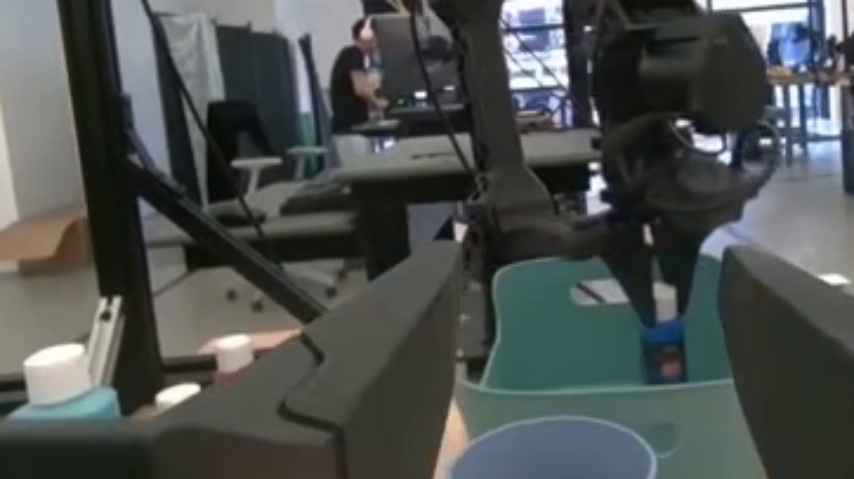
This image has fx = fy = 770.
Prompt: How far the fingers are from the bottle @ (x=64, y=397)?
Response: 0.38 meters

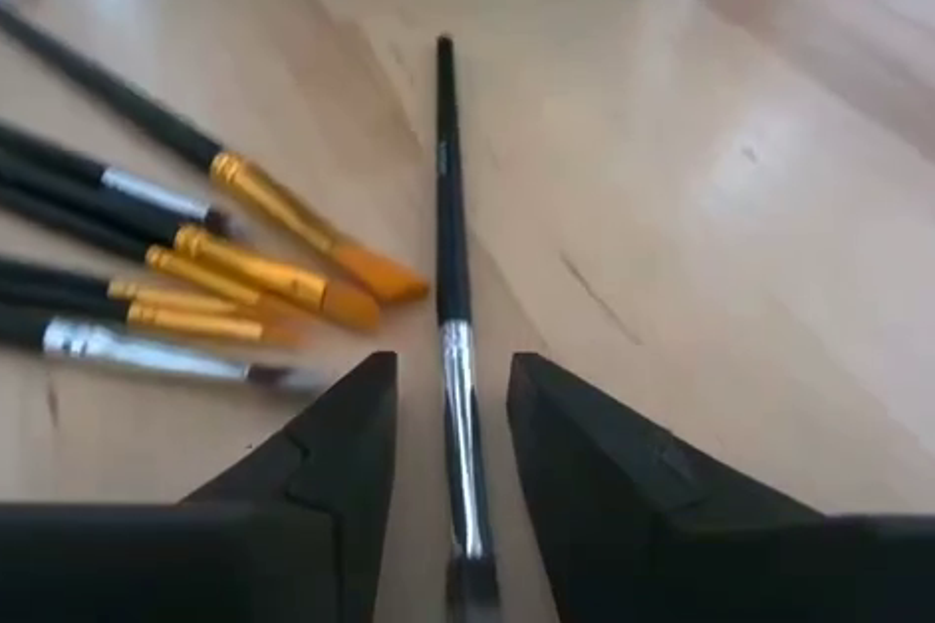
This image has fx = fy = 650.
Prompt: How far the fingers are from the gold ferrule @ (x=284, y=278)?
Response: 0.04 meters

